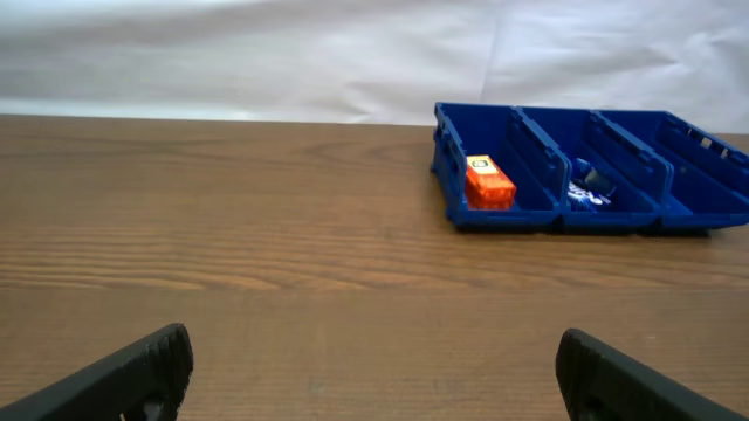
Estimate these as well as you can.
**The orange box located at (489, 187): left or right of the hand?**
Right

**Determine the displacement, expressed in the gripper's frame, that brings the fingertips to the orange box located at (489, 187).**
4.1 in right, 2.8 in down and 11.1 in forward

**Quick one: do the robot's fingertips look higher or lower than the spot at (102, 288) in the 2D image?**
Lower

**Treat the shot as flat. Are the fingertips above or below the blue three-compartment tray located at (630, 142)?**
Below

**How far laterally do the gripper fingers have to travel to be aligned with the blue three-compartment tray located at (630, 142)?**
10.0 in right

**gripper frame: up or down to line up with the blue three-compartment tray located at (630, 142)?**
Down

